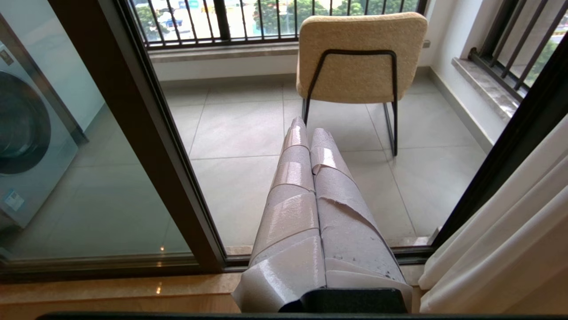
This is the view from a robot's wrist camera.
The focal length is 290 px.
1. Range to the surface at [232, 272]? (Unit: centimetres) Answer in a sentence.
The surface at [232, 272] lies at roughly 120.2 centimetres from the camera.
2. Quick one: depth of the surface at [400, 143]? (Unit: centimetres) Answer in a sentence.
In camera coordinates, the surface at [400, 143] has a depth of 178.6 centimetres.
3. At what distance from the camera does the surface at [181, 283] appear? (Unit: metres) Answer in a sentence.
The camera sees the surface at [181, 283] at a depth of 1.178 metres.
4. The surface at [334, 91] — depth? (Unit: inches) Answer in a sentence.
The camera sees the surface at [334, 91] at a depth of 57.3 inches.
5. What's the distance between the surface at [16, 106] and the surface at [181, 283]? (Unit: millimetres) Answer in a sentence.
Between the surface at [16, 106] and the surface at [181, 283], the distance is 849 millimetres.
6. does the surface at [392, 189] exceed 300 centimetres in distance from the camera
Nope.
